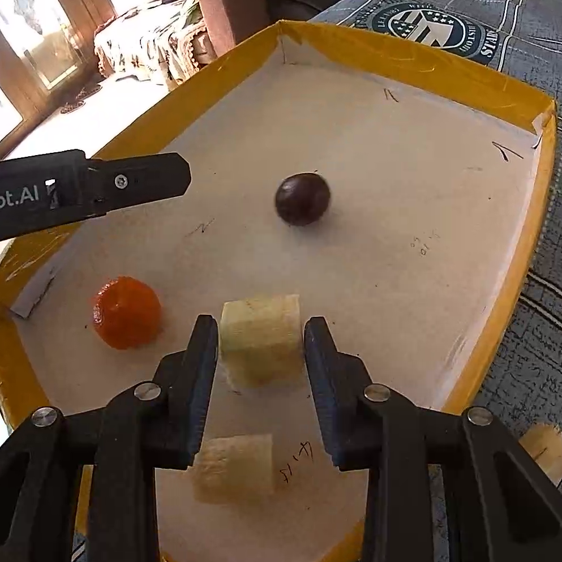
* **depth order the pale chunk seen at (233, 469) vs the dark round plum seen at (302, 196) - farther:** dark round plum
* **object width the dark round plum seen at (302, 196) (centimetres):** 2.8
